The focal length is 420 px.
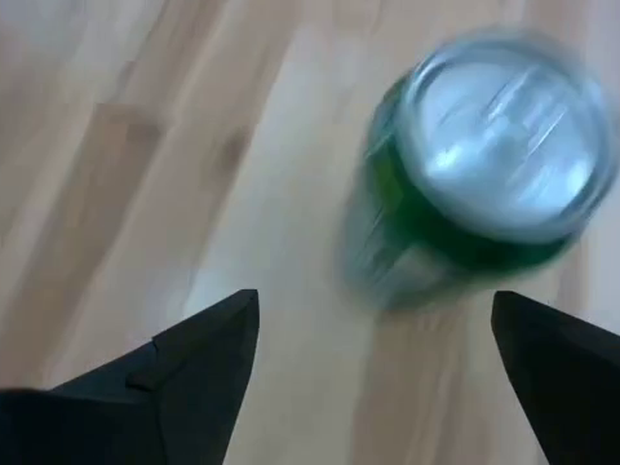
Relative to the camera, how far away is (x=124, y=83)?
0.243m

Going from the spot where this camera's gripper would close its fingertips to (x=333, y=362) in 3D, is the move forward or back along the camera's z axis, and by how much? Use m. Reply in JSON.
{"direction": "forward", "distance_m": 0.100}

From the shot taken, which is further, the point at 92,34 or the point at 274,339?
the point at 92,34

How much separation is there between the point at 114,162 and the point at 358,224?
0.445 feet

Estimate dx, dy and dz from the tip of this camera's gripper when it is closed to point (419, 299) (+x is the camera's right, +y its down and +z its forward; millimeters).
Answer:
(41, 15, 108)

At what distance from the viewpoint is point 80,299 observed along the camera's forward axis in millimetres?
212

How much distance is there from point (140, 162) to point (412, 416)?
194 mm

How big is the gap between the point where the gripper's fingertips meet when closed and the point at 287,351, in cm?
11.2

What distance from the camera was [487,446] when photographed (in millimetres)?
200

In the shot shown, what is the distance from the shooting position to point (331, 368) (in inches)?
8.16

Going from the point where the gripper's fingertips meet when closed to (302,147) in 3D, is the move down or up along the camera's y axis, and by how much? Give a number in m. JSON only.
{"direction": "up", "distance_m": 0.068}

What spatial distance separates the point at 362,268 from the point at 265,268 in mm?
51

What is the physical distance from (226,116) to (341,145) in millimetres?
67

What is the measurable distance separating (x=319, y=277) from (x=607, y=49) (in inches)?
9.54

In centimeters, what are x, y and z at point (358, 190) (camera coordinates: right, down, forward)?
(2.7, -2.3, 23.2)

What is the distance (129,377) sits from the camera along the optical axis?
63mm

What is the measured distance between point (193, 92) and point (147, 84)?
0.026 meters

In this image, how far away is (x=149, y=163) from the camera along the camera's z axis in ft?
0.760

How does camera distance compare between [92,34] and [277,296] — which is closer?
[277,296]

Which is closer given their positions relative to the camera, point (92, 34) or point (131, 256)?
point (131, 256)

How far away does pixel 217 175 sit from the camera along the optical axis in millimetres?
231

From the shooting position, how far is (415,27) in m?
0.261

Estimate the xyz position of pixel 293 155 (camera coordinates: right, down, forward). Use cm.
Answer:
(-0.9, -4.3, 23.6)

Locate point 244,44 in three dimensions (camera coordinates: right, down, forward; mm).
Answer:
(-39, -112, 253)

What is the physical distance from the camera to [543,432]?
0.080 m
